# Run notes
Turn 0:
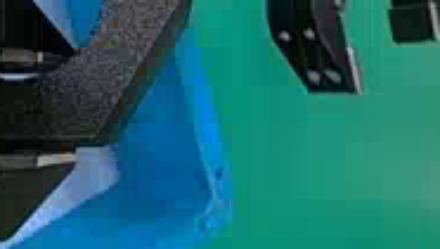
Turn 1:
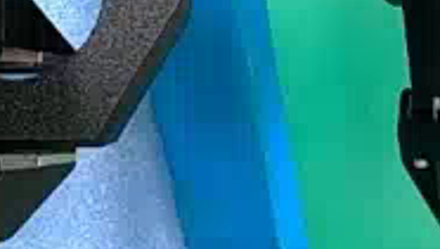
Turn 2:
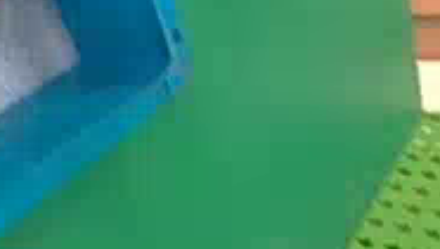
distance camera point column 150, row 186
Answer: 486 mm
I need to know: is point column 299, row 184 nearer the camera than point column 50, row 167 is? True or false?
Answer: False
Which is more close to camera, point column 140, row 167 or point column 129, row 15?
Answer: Point column 129, row 15
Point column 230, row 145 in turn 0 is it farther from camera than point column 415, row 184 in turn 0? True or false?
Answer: False
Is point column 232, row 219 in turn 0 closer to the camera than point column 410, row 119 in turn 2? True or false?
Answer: True
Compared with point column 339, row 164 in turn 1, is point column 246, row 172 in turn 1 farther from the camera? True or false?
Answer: False
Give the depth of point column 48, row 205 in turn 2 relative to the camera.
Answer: 407 mm
